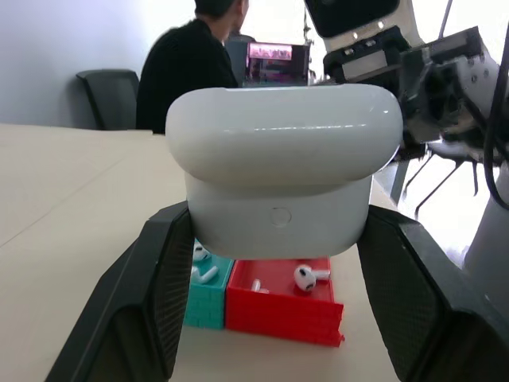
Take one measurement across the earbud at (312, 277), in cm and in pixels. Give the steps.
True size: about 1.6 cm
Endpoints: (312, 269), (312, 289)
Apparent size = 289 - 269 = 20 px
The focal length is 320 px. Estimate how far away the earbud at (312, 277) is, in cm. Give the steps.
Depth = focal length * true size / apparent size = 320 * 1.6 / 20 = 25.6 cm
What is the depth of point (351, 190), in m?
0.083
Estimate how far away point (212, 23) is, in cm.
101.2
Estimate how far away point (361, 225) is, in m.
0.088
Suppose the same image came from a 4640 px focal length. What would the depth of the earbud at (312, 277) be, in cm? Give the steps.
Depth = focal length * true size / apparent size = 4640 * 1.6 / 20 = 371.2 cm
